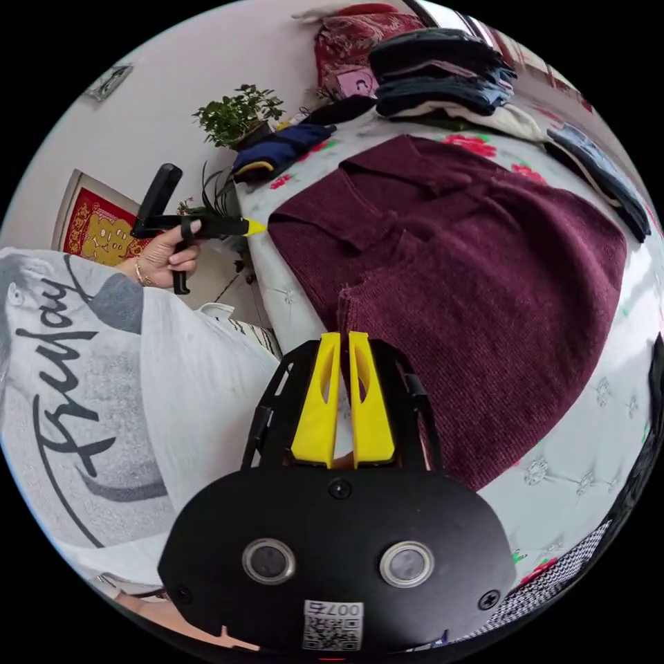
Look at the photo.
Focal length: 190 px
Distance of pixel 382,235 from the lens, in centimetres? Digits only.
30.5
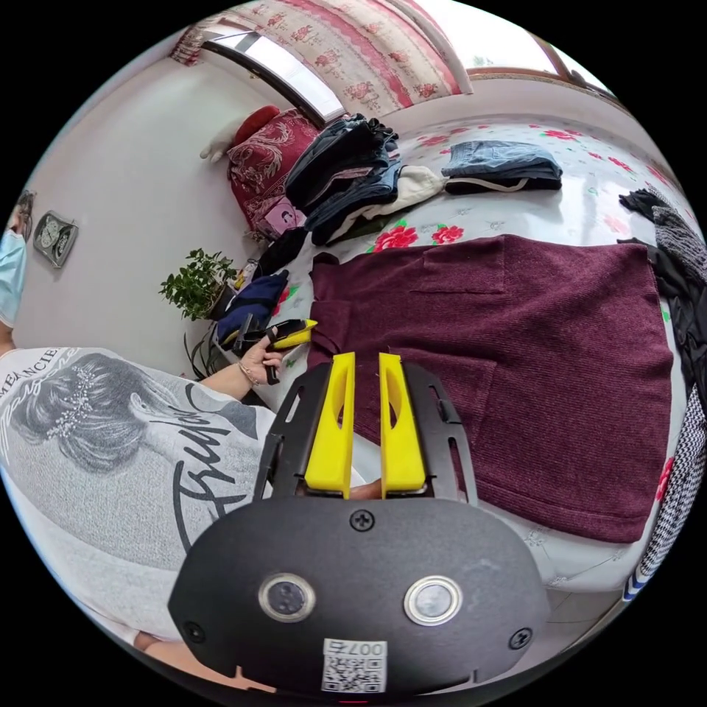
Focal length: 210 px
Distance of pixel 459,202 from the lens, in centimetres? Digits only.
55.5
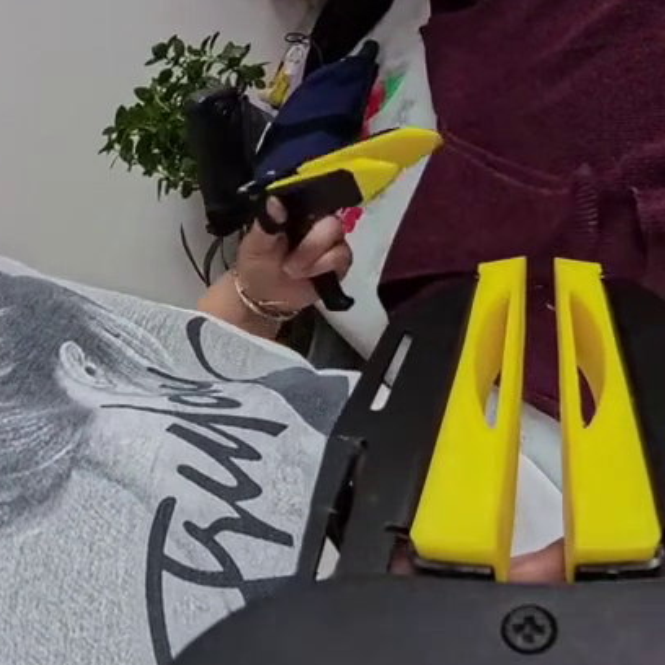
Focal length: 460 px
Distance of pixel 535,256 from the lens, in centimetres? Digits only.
36.4
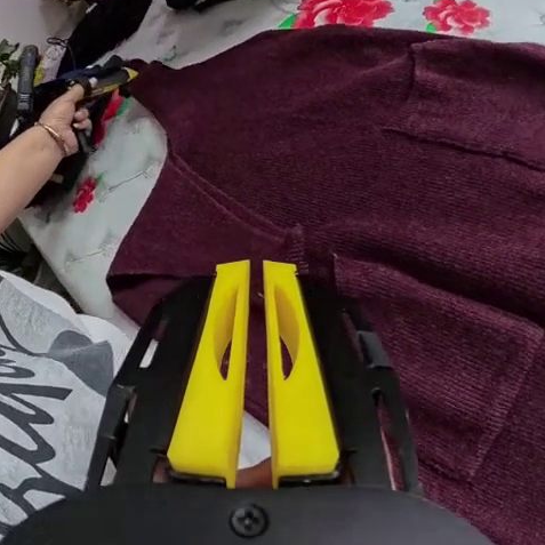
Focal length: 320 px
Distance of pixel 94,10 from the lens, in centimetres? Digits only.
80.0
